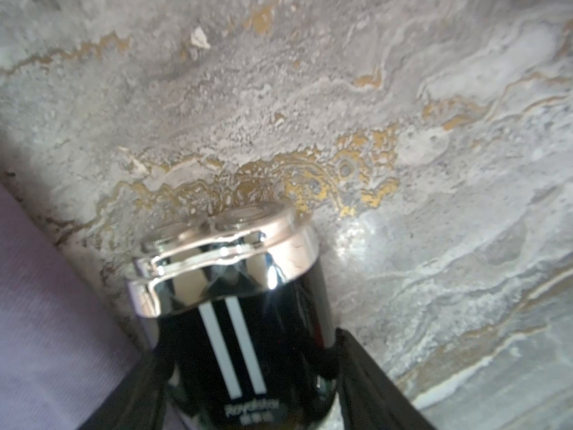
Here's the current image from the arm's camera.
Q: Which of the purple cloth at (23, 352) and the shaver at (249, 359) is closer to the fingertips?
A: shaver
